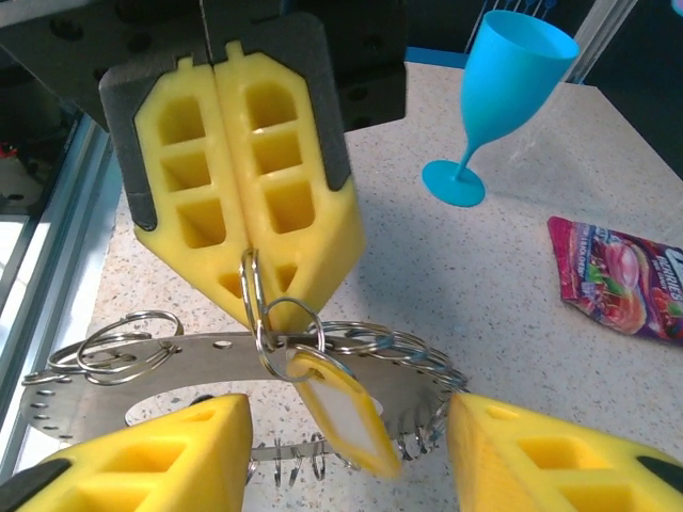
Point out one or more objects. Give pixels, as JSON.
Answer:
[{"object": "keyring", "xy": [193, 363]}]

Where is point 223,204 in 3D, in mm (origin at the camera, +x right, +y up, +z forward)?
(-26, 12, 92)

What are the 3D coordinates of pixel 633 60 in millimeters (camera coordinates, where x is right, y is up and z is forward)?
(461, 318, 656)

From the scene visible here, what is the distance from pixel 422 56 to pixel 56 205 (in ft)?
1.922

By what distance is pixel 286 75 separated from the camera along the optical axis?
9.1 centimetres

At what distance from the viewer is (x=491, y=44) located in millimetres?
331

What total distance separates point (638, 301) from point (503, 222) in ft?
0.468

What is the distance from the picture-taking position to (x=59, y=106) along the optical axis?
1.192ft

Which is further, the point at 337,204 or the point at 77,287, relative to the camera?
the point at 77,287

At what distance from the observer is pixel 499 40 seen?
0.323 metres

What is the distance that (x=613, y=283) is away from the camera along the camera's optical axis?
38.3 cm

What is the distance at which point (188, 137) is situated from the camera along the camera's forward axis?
100 millimetres

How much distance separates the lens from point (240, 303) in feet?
0.304

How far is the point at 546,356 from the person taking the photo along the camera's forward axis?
0.348 m

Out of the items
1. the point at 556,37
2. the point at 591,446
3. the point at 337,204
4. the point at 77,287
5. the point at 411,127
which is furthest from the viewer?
the point at 411,127

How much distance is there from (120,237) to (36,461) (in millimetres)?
168

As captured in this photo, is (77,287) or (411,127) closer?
(77,287)

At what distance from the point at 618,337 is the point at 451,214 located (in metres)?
0.190
